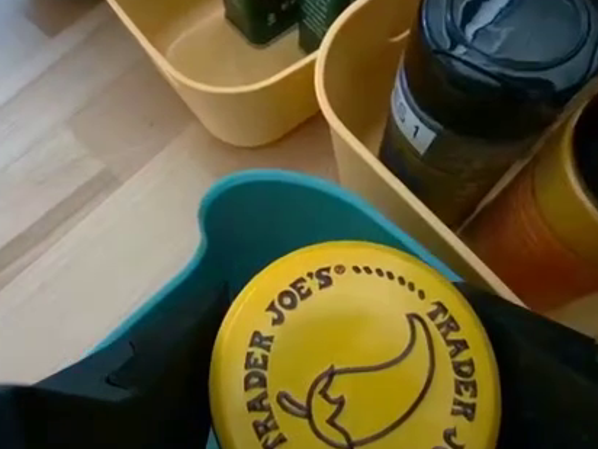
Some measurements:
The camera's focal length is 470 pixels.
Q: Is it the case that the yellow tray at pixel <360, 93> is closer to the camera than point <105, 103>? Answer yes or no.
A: yes
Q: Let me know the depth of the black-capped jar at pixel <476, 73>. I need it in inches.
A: about 4.2 in
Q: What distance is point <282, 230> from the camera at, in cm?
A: about 13.5 cm
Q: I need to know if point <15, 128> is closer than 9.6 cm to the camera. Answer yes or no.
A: no
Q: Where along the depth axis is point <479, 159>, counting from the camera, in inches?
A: about 5.2 in
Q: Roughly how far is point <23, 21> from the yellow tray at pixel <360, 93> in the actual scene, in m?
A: about 0.195 m
